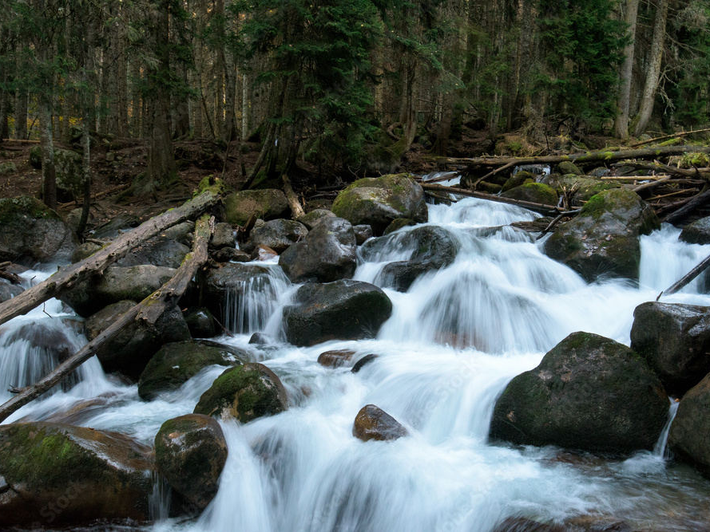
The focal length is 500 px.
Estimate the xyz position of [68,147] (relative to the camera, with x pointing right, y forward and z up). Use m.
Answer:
(-8.68, 15.55, 3.60)

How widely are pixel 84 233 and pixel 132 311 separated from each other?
20.7ft

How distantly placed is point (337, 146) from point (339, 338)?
6.61m

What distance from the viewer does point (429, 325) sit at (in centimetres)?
704

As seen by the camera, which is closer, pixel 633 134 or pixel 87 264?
pixel 87 264

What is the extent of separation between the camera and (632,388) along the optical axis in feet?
13.9

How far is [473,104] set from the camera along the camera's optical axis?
61.2 ft

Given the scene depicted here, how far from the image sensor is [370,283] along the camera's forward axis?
762 cm

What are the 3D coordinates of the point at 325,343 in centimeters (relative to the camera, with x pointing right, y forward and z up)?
(-40, 688, -105)

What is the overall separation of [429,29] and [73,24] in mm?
8693

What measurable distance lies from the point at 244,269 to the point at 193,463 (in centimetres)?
453

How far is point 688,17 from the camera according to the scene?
1946 centimetres

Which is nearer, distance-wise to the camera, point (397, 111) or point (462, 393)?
point (462, 393)

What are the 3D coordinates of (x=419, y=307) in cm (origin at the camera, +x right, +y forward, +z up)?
(96, 741, -61)

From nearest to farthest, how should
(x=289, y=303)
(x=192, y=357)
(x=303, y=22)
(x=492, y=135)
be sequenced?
(x=192, y=357), (x=289, y=303), (x=303, y=22), (x=492, y=135)

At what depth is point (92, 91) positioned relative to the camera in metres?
10.0

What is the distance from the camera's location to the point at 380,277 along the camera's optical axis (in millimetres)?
8288

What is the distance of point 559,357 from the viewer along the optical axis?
180 inches

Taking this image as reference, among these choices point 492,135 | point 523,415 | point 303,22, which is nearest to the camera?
point 523,415

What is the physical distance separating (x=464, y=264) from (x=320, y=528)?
5.13 meters

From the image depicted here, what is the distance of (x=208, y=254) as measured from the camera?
27.9 ft

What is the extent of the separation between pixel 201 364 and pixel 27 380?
2.08 m

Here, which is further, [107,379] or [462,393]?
[107,379]
